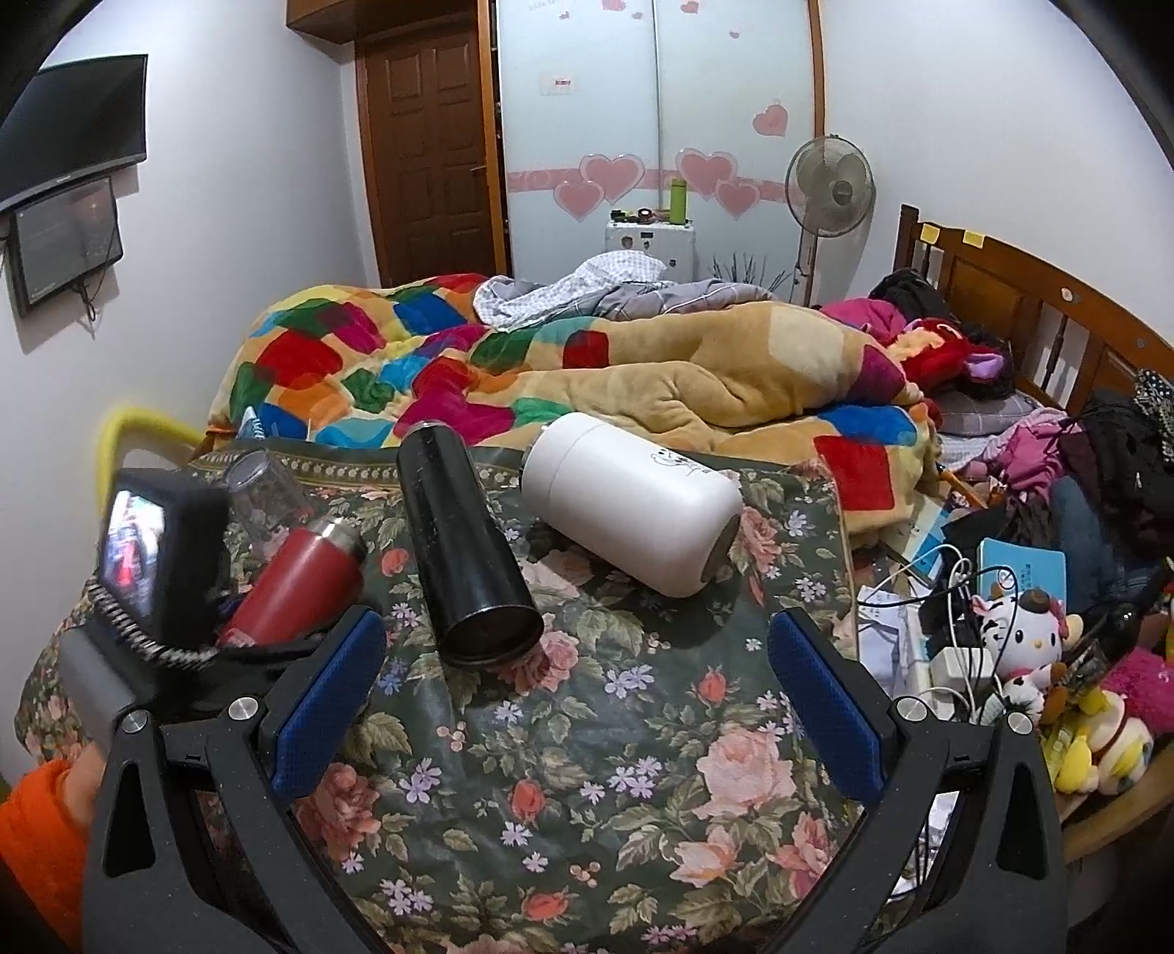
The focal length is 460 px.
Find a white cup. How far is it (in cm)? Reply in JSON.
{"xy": [632, 500], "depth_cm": 25.6}
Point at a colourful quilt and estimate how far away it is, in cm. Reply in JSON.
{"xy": [514, 368], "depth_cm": 74.8}
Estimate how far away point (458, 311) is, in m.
0.96
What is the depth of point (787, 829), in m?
0.17
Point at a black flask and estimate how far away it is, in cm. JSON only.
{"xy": [463, 544], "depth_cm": 25.5}
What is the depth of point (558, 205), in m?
1.75
